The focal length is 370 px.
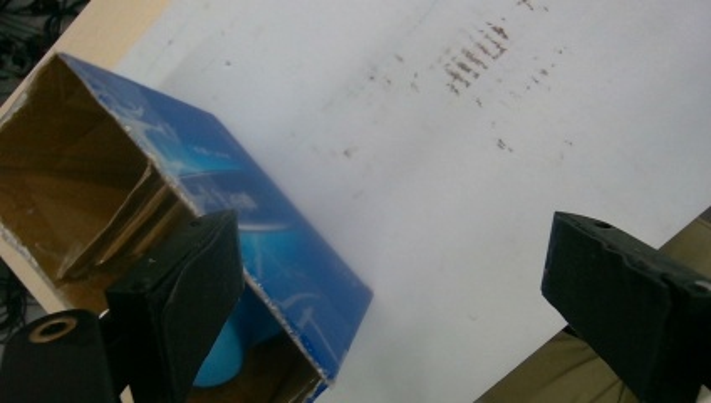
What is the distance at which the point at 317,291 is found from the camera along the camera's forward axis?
25.3 centimetres

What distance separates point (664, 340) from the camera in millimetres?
61

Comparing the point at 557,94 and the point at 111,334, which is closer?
the point at 111,334

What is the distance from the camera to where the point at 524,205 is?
335mm

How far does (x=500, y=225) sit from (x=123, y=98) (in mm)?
314

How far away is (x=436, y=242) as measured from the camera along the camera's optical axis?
0.347 metres

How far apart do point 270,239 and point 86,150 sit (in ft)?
0.570

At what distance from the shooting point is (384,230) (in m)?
0.353

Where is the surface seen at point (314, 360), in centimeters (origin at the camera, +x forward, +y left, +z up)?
(18.9, 2.2, -8.2)

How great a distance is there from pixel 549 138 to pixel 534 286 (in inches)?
5.37

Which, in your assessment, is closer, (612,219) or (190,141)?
(190,141)

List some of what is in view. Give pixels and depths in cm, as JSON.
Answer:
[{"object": "carton", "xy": [277, 244], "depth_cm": 25.6}]

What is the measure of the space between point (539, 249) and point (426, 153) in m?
0.136

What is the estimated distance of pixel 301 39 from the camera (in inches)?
14.24

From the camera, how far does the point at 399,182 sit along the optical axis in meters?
0.350

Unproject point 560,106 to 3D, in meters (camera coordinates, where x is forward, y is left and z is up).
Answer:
(0.329, -0.186, 0.087)

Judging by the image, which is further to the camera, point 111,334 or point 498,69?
point 498,69

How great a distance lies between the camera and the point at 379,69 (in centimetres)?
35.1
